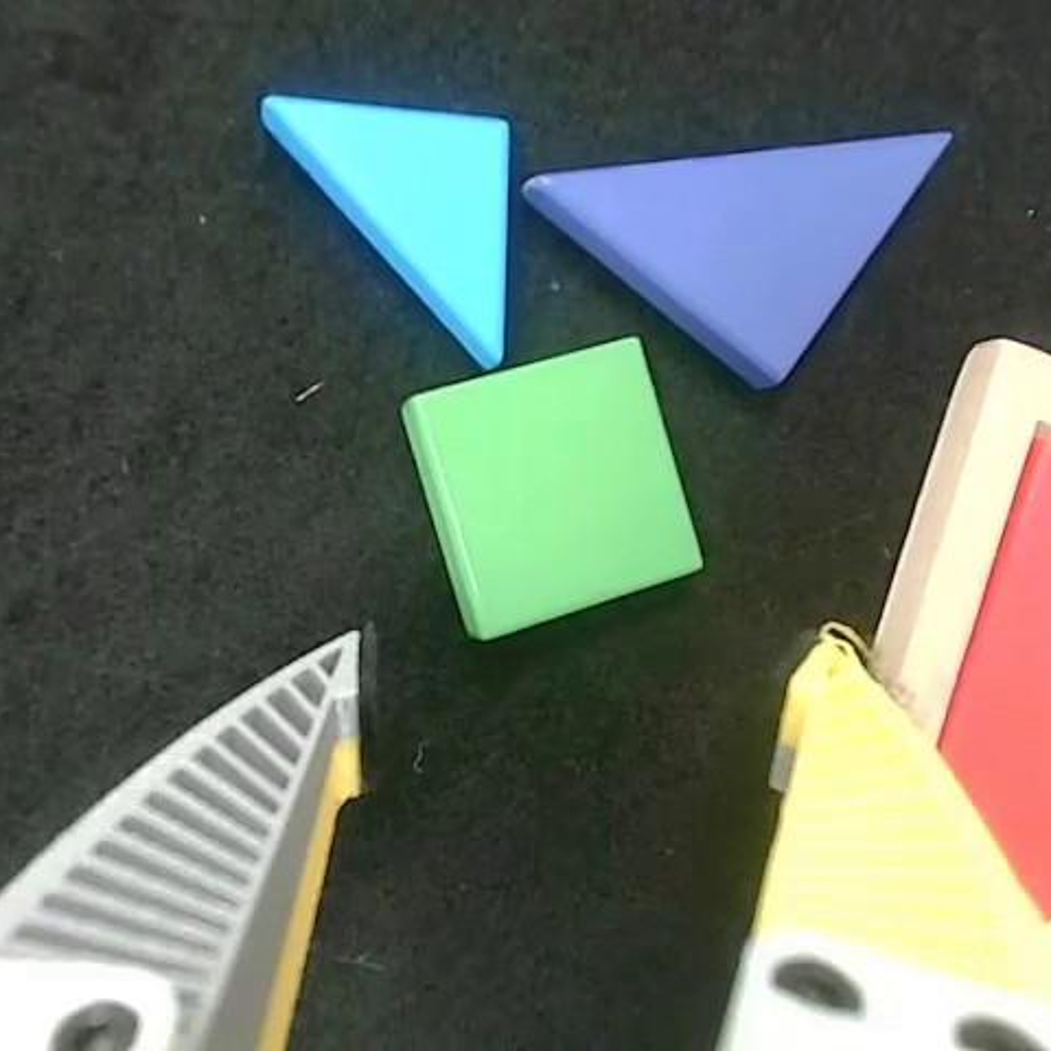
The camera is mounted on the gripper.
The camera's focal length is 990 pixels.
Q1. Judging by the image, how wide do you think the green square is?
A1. 0.036 m

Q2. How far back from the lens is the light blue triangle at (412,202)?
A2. 0.136 m

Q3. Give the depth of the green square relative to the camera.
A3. 0.139 m

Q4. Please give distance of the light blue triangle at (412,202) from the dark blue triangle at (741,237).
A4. 0.048 m

